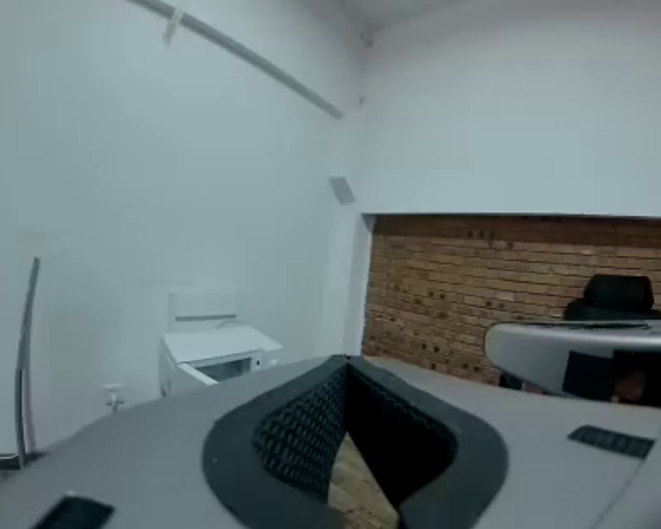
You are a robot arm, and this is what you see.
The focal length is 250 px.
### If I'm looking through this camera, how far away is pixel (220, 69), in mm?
996 mm.

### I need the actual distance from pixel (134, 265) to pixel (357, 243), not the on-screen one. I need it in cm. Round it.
134 cm.

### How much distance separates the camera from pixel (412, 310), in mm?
1665 mm.

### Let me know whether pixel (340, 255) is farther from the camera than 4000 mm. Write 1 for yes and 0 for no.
0

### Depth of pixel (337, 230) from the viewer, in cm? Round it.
182 cm.

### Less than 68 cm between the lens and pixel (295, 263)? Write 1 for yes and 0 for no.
0

